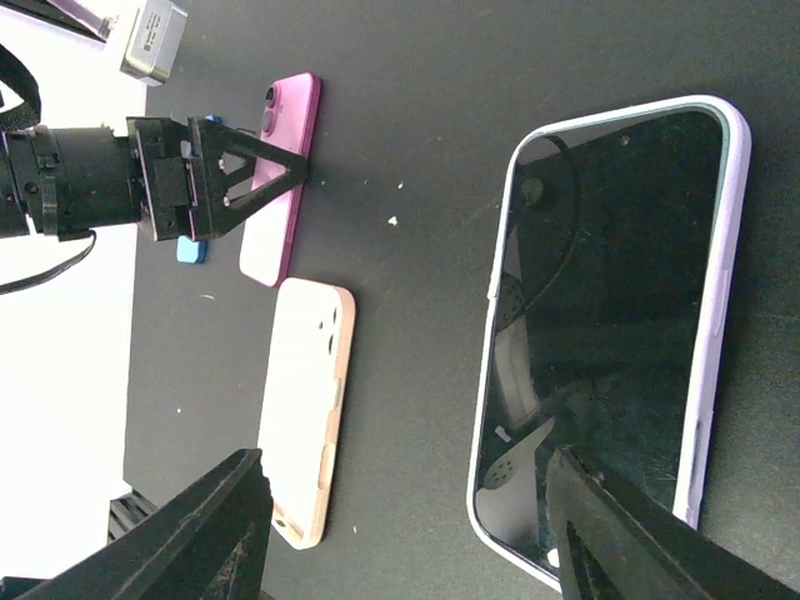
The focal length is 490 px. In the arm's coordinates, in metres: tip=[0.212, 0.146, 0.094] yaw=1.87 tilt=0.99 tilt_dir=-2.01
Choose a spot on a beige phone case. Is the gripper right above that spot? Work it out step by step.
Beige phone case: at (315, 313)
Going straight down, the gripper lands at: (604, 437)
Gap right in the picture: about -0.178 m
Gap up in the picture: about 0.054 m
Picture right, in the arm's axes = (cos(yaw), sin(yaw)) = (cos(1.87), sin(1.87)) = (-0.295, 0.956)
Picture up, in the arm's axes = (-sin(yaw), cos(yaw)) = (-0.956, -0.295)
Move = gap right * picture right + gap up * picture up = -0.178 * (-0.295, 0.956) + 0.054 * (-0.956, -0.295) = (0.001, -0.186) m
Target = tip + move = (0.212, 0.146) + (0.001, -0.186) = (0.213, -0.040) m
Distance to move = sqrt(0.001^2 + (-0.186)^2) = 0.186 m
Lined up (within 0.02 m)? 0.186 >= 0.02, so no
